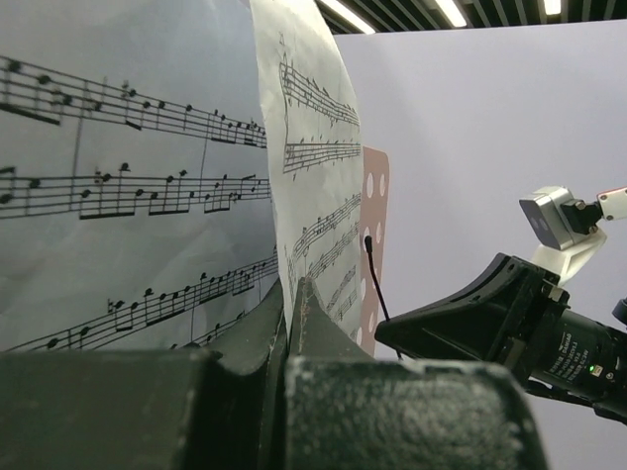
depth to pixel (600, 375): 0.261 m.
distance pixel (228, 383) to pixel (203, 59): 0.091 m.
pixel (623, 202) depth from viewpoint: 0.261 m.
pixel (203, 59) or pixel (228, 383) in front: Pixel (228, 383).
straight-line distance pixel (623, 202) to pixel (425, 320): 0.155 m.
